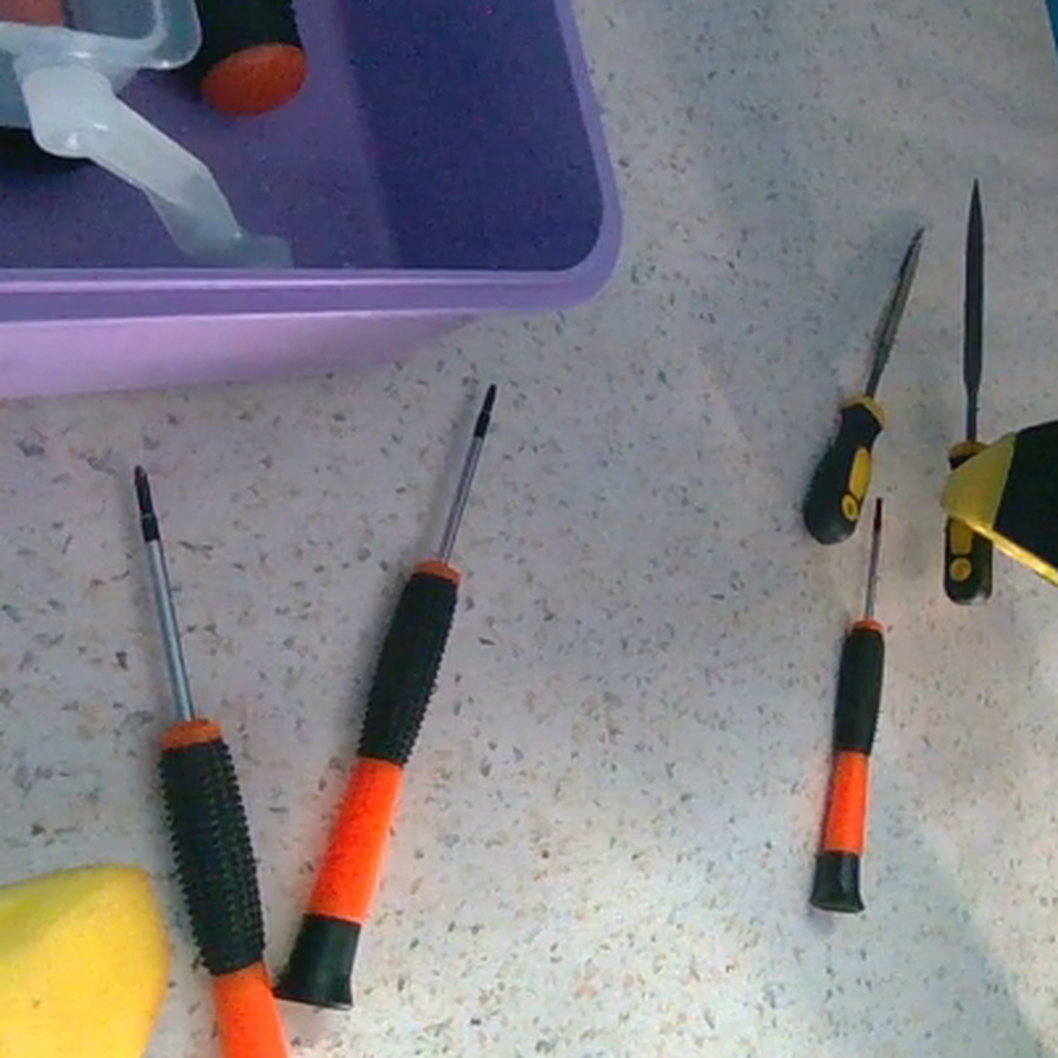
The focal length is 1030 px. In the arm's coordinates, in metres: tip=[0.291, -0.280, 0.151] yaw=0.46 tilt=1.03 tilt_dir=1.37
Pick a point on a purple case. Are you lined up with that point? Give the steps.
Purple case: pixel (209, 317)
Spot straight below the gripper: (137, 877)
Gap right in the image ≈ -0.025 m (measured in the arm's xy plane; from this camera angle, the point appears right of the landing spot)
Gap up in the image ≈ 0.077 m
Image right, in the arm's axes = (cos(yaw), sin(yaw)) = (cos(0.46), sin(0.46)) = (0.896, 0.444)
Image up, in the arm's axes = (-sin(yaw), cos(yaw)) = (-0.444, 0.896)
Move = gap right * image right + gap up * image up = -0.025 * (0.896, 0.444) + 0.077 * (-0.444, 0.896) = (-0.057, 0.058) m
Goal = tip + move = (0.291, -0.280) + (-0.057, 0.058) = (0.234, -0.222) m
Length of the move = sqrt((-0.057)^2 + 0.058^2) = 0.081 m
Lined up (within 0.02 m)? 0.081 >= 0.02, so no
